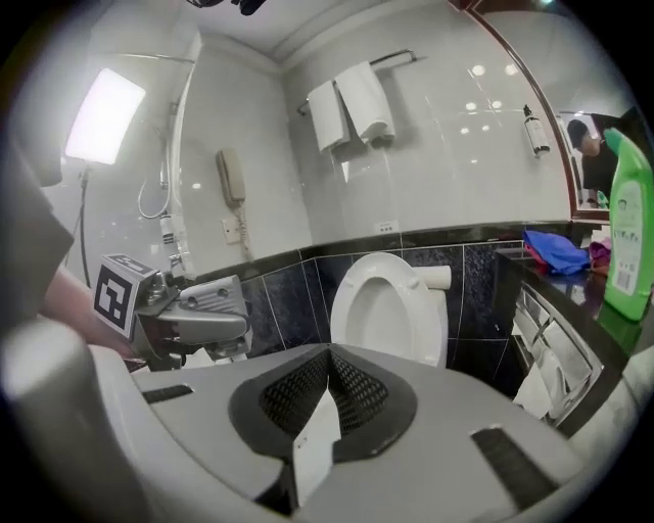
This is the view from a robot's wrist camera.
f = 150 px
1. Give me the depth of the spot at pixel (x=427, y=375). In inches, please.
Maybe 2.3in.
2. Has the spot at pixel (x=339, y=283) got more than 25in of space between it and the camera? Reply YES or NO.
YES
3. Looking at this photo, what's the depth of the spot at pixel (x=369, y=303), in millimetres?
Roughly 489mm.
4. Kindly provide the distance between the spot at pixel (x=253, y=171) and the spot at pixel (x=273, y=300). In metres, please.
About 0.563m, straight-line.
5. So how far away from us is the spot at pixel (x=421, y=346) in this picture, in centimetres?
Its depth is about 34.8cm.
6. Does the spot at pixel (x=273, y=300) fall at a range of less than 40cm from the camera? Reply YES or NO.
NO
